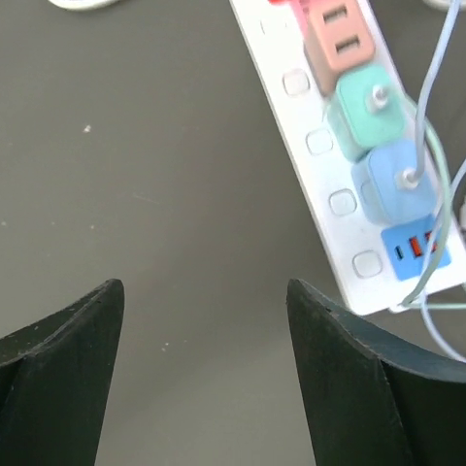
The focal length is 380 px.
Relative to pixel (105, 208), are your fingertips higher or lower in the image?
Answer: In the image, the fingertips appear lower than pixel (105, 208).
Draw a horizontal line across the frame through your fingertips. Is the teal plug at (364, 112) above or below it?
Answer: In the frame, the teal plug at (364, 112) is above the fingertips.
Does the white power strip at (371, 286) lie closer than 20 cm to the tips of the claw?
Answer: Yes.
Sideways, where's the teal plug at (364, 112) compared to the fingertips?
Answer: It comes to 8.4 cm right.
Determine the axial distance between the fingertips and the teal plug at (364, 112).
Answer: 9.9 cm or so.
